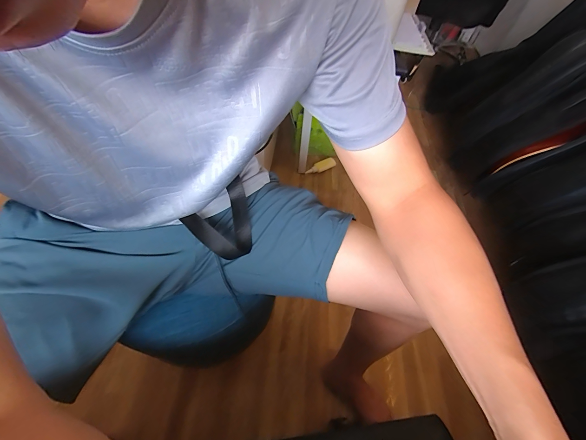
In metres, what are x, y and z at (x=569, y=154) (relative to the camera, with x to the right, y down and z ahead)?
(0.815, -0.193, 0.824)

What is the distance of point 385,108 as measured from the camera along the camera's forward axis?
256mm

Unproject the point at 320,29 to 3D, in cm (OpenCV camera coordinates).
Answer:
(2.1, -14.3, 21.1)

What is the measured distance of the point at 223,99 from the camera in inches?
10.06

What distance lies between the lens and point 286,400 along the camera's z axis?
2.538 ft

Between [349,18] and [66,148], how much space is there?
23.6 centimetres

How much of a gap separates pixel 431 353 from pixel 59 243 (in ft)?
3.003

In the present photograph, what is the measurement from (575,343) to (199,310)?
0.770 metres

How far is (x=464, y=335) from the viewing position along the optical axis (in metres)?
0.239

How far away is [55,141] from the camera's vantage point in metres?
0.205

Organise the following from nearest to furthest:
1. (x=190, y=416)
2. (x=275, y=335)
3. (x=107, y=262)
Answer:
(x=107, y=262) → (x=190, y=416) → (x=275, y=335)

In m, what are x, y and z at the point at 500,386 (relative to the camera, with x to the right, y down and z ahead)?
(0.154, 0.124, 0.208)

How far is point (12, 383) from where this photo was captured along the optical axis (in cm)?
19.9

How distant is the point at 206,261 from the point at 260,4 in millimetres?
337

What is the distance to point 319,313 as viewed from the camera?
2.958 ft

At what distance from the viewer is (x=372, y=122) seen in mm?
256

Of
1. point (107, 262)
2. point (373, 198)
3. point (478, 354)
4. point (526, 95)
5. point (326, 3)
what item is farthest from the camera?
point (526, 95)

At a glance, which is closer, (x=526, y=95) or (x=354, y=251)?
(x=354, y=251)

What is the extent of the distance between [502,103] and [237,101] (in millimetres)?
1304

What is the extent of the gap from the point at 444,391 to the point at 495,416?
688mm

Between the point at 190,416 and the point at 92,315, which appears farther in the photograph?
the point at 190,416

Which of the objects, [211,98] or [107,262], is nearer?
[211,98]

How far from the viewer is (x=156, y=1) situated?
0.560ft
